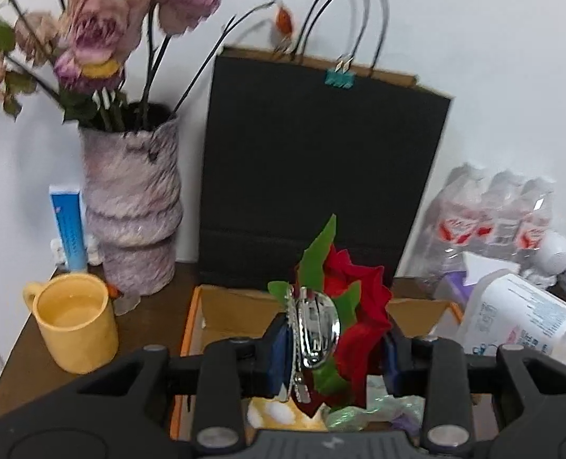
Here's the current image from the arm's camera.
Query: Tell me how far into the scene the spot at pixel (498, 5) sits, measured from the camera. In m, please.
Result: Looks like 0.420 m.
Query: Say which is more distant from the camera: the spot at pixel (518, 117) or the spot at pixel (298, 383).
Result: The spot at pixel (518, 117) sits farther back.
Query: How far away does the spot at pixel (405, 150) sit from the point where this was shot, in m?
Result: It's about 0.412 m away.
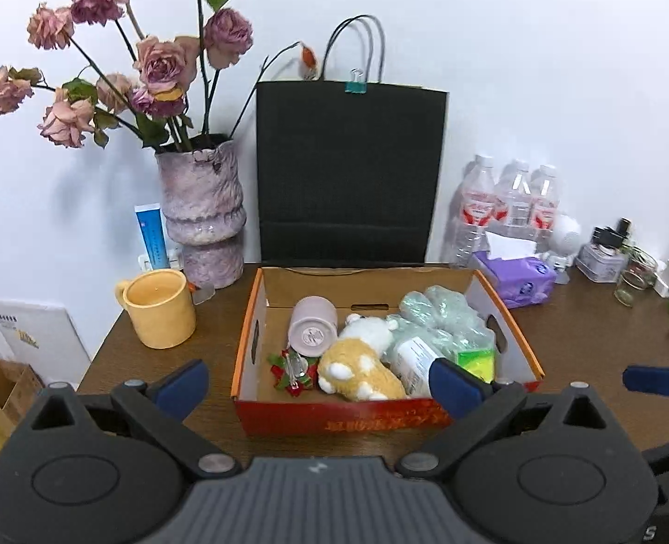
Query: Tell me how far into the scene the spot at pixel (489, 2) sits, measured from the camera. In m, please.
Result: Looks like 0.414 m.
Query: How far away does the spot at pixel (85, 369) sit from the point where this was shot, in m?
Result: It's about 0.845 m away.
